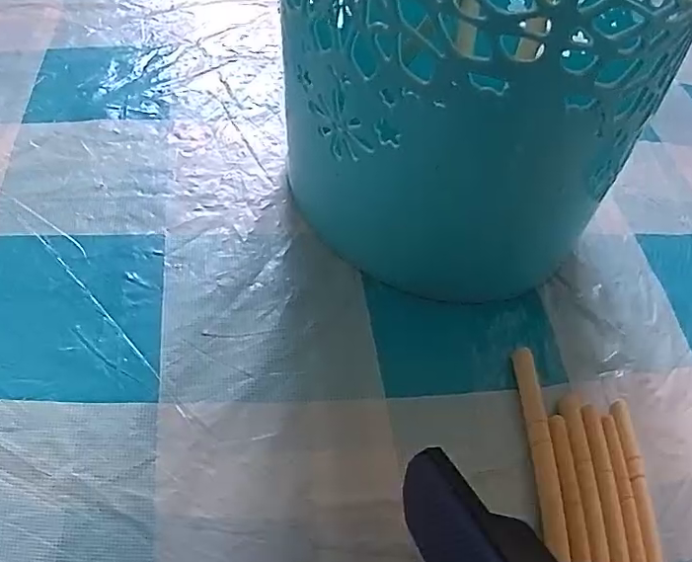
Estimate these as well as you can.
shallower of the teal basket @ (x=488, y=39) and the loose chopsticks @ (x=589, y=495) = The teal basket.
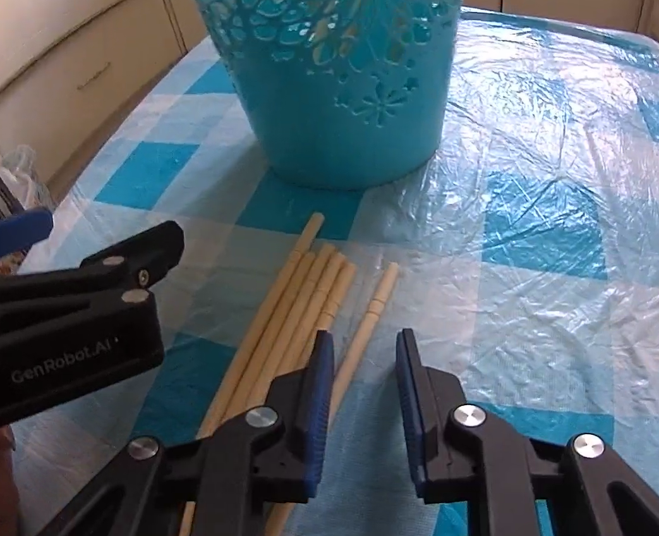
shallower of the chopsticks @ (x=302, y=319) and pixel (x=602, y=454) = Pixel (x=602, y=454).
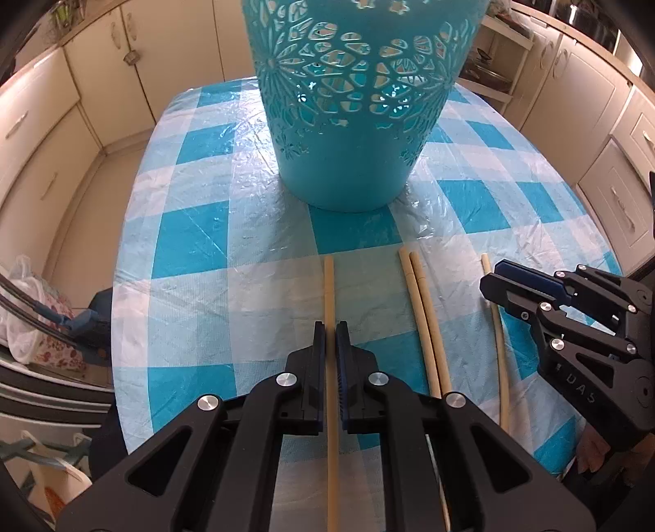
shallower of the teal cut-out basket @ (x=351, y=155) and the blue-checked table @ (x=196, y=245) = The teal cut-out basket.
